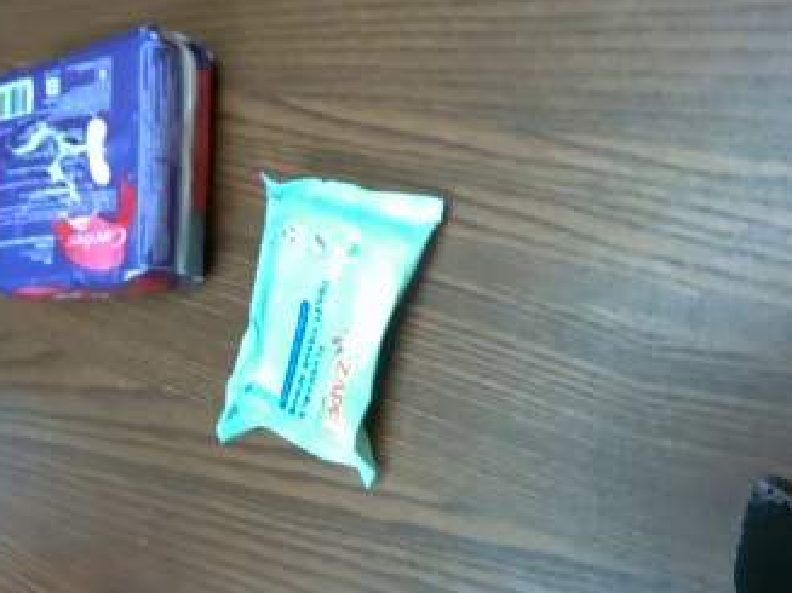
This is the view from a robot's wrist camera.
With the gripper as reference, the barcode at pixel (13, 93) sits to the left.
The lateral move that lines the hand up with the purple Carefree pack is 0.13 meters left.
Measured along the approach axis, the fingertips are short of the pale green plastic pouch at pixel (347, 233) by 0.24 meters.
The gripper's remaining advance to be level with the barcode at pixel (13, 93) is 0.33 meters.
For the fingertips to be even with the purple Carefree pack, the arm must advance 0.29 meters.
